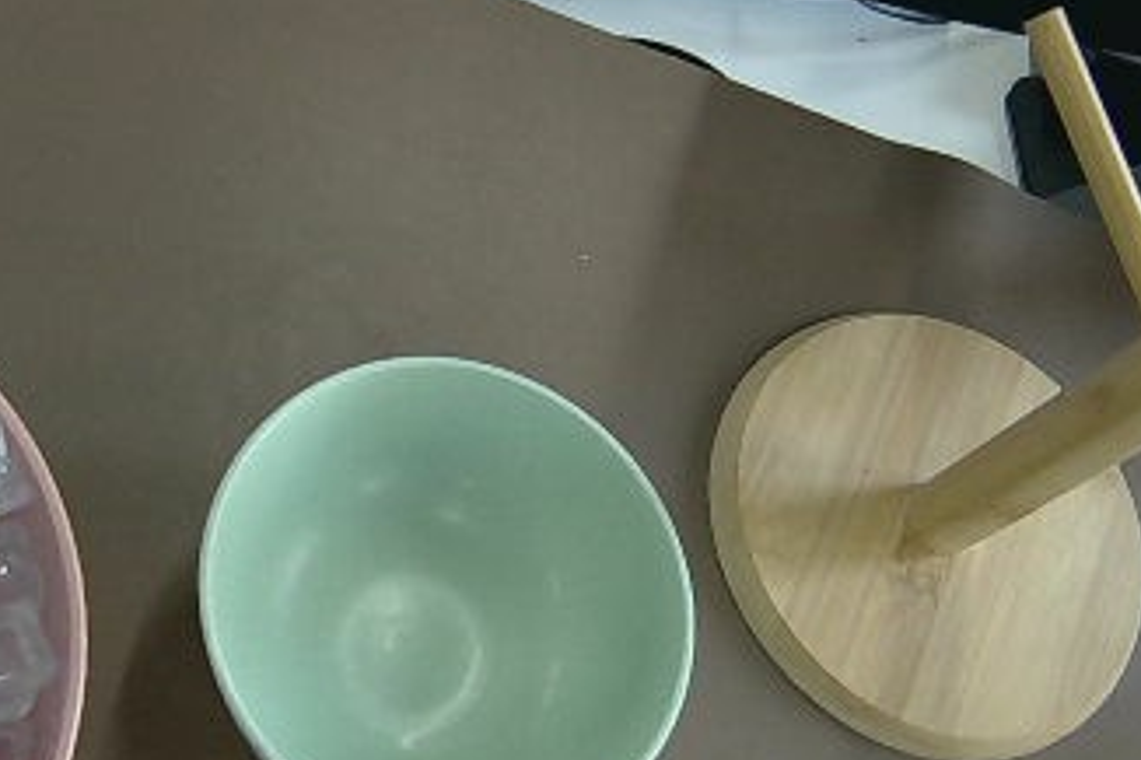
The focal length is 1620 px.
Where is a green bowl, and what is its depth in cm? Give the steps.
Pixel: (449, 593)
Opposite edges: (204, 605), (691, 605)
Size in the image = 691 − 204 = 487 px
Actual size ≈ 13.2 cm
Depth = focal length × actual size / size in the image = 1620 × 13.2 / 487 = 43.9 cm
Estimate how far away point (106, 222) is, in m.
0.512
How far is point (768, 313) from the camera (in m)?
0.554
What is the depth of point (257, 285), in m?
0.514
